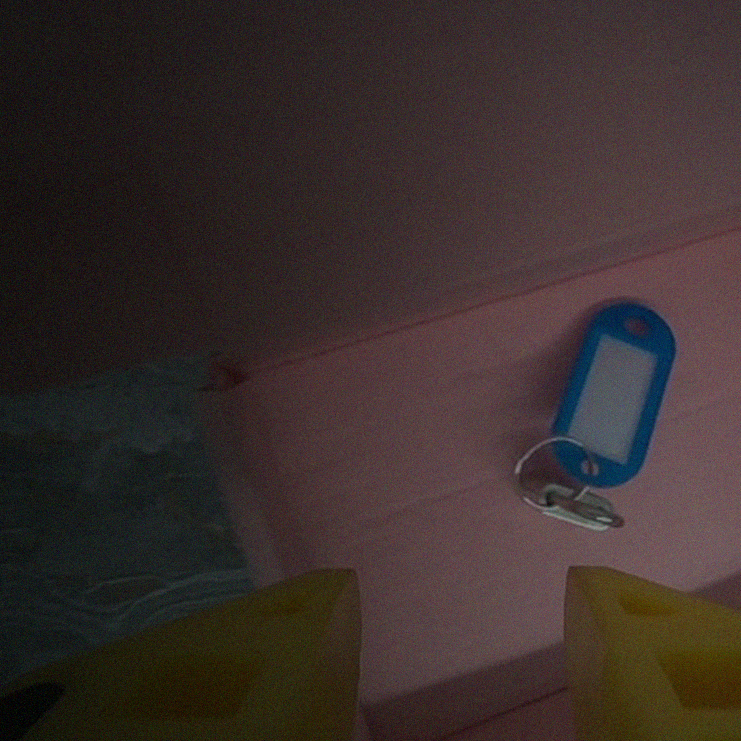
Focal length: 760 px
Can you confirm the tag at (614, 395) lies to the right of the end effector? yes
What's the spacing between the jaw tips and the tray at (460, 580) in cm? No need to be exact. 10
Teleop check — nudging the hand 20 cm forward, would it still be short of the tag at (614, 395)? no
